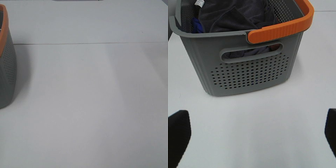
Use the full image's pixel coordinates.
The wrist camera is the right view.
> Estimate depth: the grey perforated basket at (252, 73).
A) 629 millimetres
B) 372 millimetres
B
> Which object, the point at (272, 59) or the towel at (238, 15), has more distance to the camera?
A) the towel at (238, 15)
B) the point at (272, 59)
A
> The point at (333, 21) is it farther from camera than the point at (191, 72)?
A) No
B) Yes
B
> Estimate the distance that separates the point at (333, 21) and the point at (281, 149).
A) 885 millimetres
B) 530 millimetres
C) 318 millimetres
B
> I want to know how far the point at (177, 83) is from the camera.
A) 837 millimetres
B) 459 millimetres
B
